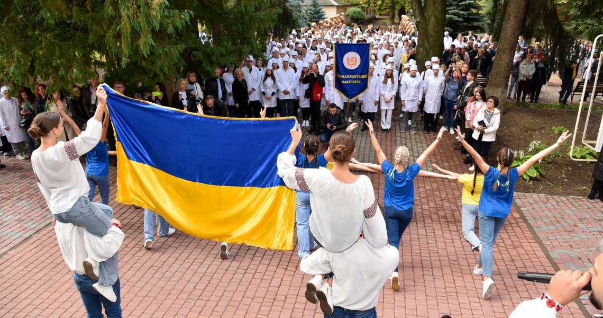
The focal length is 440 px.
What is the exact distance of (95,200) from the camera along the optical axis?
26.1 feet

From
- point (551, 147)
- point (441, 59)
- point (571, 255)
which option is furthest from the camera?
point (441, 59)

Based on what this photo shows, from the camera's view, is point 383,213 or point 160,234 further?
point 160,234

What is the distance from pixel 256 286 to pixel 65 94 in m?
6.76

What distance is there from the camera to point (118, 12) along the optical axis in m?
7.53

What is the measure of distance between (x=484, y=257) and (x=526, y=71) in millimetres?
11765

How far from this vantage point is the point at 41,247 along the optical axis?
6.46 m

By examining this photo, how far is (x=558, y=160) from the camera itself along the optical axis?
9.79 metres

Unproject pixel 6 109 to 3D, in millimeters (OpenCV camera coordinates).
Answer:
(-6721, -1113, 10039)

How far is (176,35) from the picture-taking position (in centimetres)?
907

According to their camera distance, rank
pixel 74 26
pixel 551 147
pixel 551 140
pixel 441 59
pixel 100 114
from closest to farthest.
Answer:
1. pixel 100 114
2. pixel 551 147
3. pixel 74 26
4. pixel 551 140
5. pixel 441 59

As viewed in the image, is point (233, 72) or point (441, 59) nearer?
point (233, 72)

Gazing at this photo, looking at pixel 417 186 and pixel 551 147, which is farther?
pixel 417 186

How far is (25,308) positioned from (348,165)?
171 inches

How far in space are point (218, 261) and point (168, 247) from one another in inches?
34.6

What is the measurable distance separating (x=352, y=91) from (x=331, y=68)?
89.0 inches

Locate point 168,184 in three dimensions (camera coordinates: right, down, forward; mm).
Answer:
(-1710, 324, 5695)

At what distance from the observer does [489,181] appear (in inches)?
198

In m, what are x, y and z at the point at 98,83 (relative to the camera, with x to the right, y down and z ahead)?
(-4.02, -1.49, 8.74)

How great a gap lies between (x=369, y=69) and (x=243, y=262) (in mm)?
7074

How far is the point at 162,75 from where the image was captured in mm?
8625

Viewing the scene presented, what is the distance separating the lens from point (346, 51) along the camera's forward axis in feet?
35.9

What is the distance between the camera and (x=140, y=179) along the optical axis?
19.0 ft
